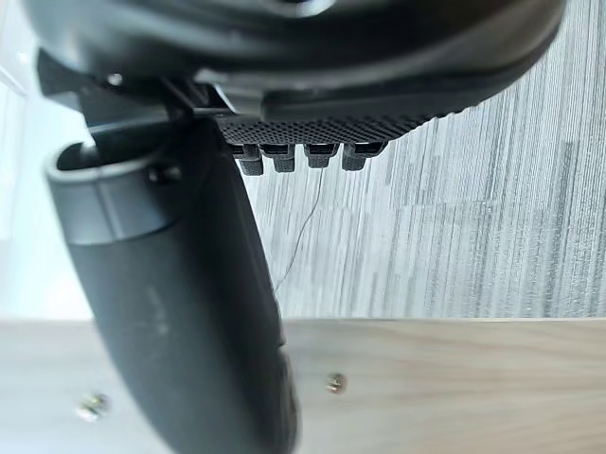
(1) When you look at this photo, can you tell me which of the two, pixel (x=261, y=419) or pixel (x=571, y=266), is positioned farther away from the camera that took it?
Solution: pixel (x=571, y=266)
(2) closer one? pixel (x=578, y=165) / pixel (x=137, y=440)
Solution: pixel (x=137, y=440)
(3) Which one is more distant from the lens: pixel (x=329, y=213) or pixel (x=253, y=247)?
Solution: pixel (x=329, y=213)
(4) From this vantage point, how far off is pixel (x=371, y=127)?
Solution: 7.6 centimeters
